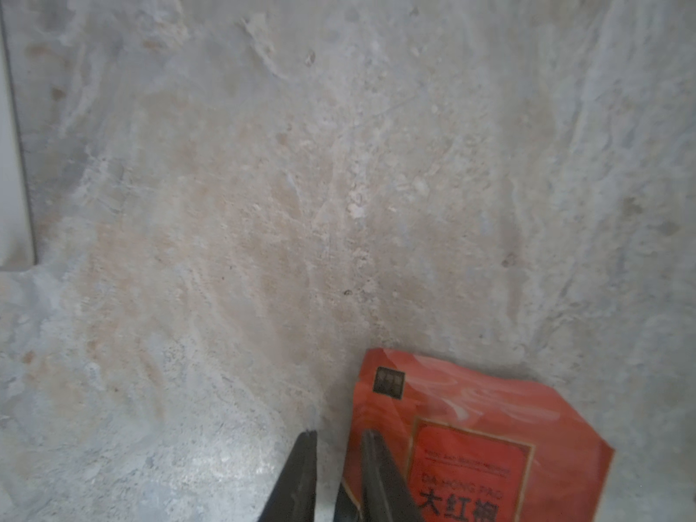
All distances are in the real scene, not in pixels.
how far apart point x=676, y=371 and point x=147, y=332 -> ~183 mm
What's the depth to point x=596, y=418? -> ~98 mm
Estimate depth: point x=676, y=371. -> ~98 mm
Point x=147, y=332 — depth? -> ~105 mm
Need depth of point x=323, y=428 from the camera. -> ~101 mm
